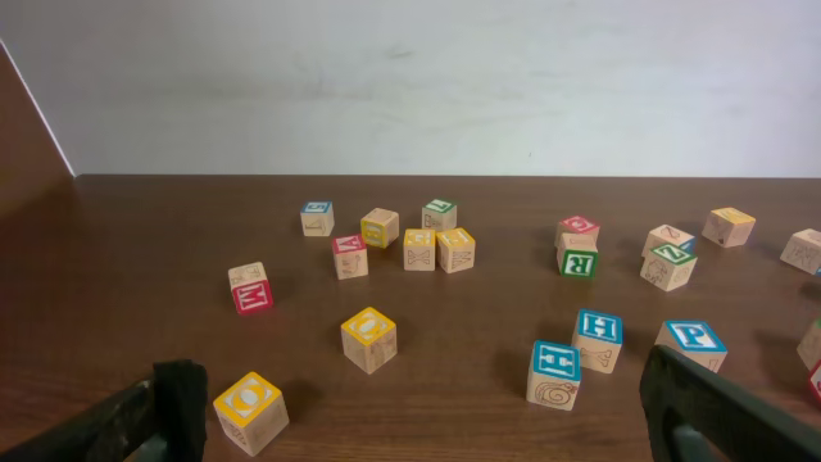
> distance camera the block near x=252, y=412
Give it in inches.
10 in
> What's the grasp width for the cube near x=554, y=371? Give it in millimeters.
32 mm
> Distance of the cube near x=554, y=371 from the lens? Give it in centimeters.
27 cm
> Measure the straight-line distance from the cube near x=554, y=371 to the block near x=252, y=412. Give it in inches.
7 in
